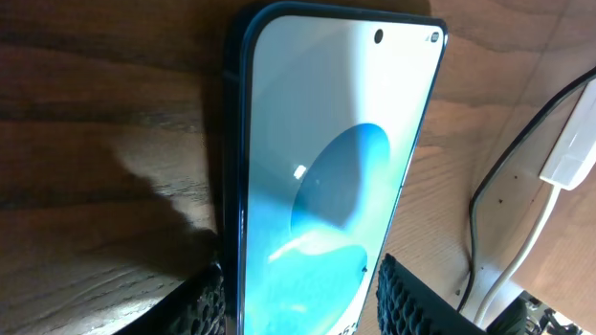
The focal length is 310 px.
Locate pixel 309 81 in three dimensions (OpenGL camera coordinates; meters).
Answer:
(0.003, 0.019, -0.069)

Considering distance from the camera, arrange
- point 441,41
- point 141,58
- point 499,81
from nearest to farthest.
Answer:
point 141,58 → point 441,41 → point 499,81

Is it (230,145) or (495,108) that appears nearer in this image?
(230,145)

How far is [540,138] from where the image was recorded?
0.240 meters

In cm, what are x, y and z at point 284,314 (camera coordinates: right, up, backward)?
(-0.4, -4.8, -10.2)

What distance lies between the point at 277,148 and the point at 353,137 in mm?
24

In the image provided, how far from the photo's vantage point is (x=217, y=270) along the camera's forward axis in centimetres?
8.8

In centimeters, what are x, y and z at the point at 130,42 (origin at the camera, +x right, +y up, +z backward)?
(-3.0, 2.2, -5.6)

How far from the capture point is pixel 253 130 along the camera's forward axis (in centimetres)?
6.7

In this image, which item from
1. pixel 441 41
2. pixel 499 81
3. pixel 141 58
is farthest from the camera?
pixel 499 81

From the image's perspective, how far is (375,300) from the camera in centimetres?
18.2

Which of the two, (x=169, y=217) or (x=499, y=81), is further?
(x=499, y=81)

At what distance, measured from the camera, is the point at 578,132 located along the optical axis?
0.251 metres

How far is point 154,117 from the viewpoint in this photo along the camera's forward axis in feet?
0.209

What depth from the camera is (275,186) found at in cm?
7.6

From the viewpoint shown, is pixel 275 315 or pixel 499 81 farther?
pixel 499 81

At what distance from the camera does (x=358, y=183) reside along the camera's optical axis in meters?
0.096

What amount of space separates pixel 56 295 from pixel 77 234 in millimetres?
16

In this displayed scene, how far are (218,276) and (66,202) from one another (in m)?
0.042

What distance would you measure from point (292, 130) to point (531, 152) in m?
0.253

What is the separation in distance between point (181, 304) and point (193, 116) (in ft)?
0.132

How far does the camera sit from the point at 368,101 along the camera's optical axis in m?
0.083

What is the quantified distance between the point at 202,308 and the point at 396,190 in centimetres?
7.5
